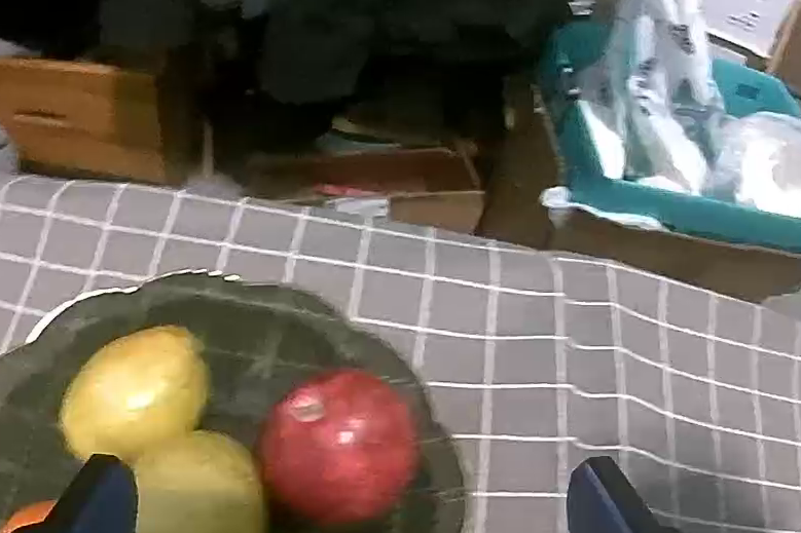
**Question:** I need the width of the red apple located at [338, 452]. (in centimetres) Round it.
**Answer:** 7 centimetres

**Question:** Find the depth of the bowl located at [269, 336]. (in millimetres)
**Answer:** 326 millimetres

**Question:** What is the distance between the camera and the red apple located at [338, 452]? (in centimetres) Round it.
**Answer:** 25 centimetres

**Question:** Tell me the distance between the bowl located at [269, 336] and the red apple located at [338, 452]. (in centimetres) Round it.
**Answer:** 9 centimetres

